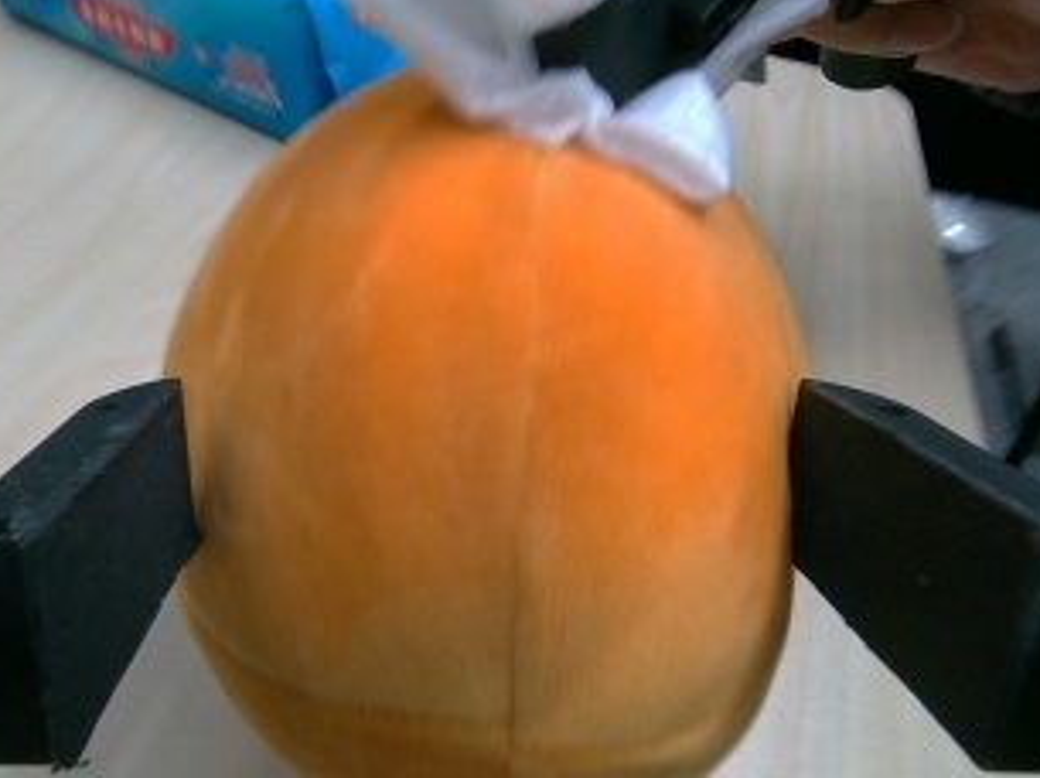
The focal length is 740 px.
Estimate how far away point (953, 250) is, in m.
1.392
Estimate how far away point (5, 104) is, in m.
0.301
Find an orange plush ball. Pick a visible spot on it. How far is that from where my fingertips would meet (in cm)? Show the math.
Where the fingertips would meet: pixel (482, 418), depth ≈ 11.4 cm
Orange plush ball: pixel (485, 359), depth ≈ 7.3 cm
Forward = object depth - fingertip depth = 7.3 - 11.4 = -4.1 cm
Right of the fingertips ≈ -0.3 cm
Down from the fingertips ≈ -0.8 cm
Distance = √(forward² + right² + down²) = √((-4.1)² + (-0.3)² + (-0.8)²) = 4.2 cm
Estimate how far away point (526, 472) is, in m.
0.072
